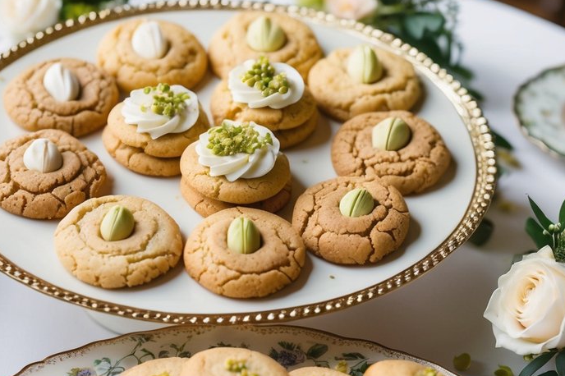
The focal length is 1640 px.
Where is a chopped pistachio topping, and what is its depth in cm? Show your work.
Position in the image: (236, 139)
Edge pixels: (208, 139), (271, 139)
Apparent size = 271 - 208 = 63 px
Real size ≈ 3.6 cm
Distance from the camera = focal length * real size / apparent size = 1640 * 3.6 / 63 = 93.7 cm
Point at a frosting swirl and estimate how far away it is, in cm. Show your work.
Position in the image: (237, 151)
Edge pixels: (196, 149), (278, 151)
Apparent size = sqrt((278 - 196)^2 + (151 - 149)^2) = 82 px
Real size ≈ 4.7 cm
Distance from the camera = focal length * real size / apparent size = 1640 * 4.7 / 82 = 94.0 cm
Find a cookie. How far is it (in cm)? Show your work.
Position in the image: (118, 253)
Edge pixels: (54, 244), (181, 242)
Apparent size = sqrt((181 - 54)^2 + (244 - 242)^2) = 127 px
Real size ≈ 7.0 cm
Distance from the camera = focal length * real size / apparent size = 1640 * 7.0 / 127 = 90.4 cm
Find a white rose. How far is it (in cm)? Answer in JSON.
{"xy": [26, 2], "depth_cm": 113.6}
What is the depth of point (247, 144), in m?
0.950
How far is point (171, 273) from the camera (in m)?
0.919
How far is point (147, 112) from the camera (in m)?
0.987
